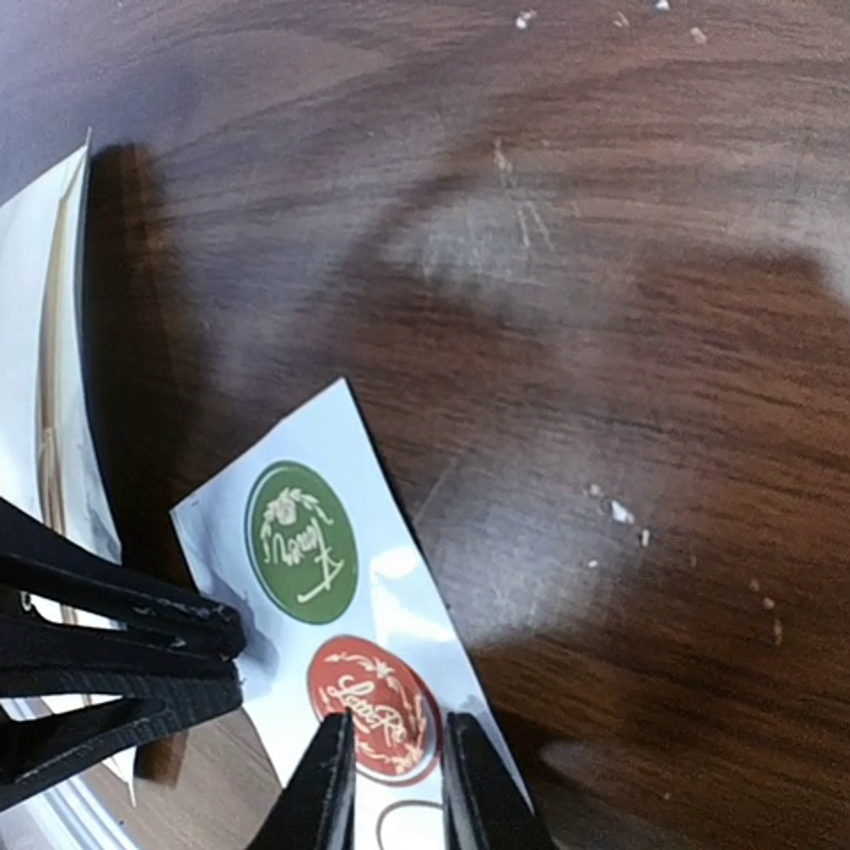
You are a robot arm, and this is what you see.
If you packed items into a bag while scanning the picture left to right, would the green sticker at (300, 532) go in after the cream envelope? Yes.
Would pushing the round red sticker at (358, 677) away from the cream envelope send it rightward in this image? Yes.
If this scene were split into depth-ordered layers for compositing, would the layer for the cream envelope sit above the layer for the green sticker at (300, 532)? No.
